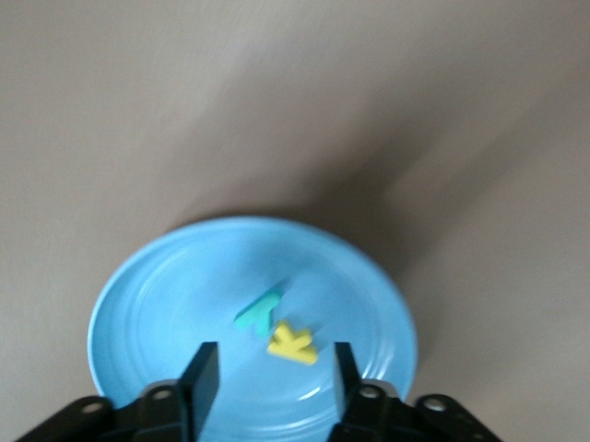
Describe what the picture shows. A black two-fingered gripper is positioned over a blue plate holding a small teal piece and a small yellow piece, on a plain greyish-beige surface.
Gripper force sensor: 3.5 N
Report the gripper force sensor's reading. The gripper force sensor reads 3.5 N.
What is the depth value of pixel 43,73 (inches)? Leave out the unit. 7.0
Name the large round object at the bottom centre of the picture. A plate.
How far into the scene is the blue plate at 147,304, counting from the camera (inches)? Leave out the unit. 8.5
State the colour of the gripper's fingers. The gripper's fingers are black.
